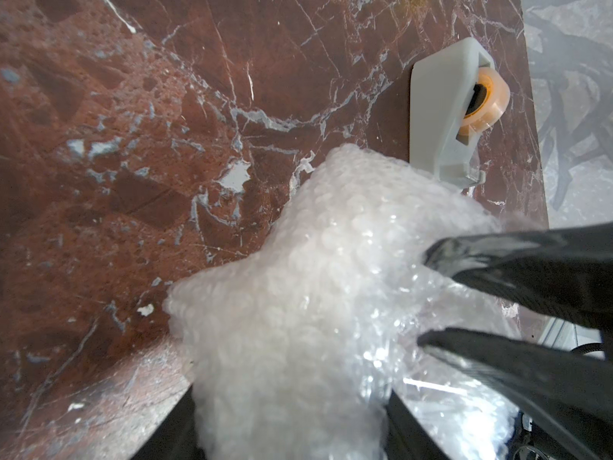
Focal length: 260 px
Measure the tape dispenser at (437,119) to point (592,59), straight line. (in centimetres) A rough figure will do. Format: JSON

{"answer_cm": 46}

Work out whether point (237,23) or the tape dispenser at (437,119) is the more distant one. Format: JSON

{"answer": "tape dispenser at (437,119)"}

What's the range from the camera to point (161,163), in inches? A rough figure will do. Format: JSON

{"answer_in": 5}

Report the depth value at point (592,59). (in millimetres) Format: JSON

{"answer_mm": 455}

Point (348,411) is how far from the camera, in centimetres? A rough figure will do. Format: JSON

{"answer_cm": 7}

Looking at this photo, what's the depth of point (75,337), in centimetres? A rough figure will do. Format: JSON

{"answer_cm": 10}

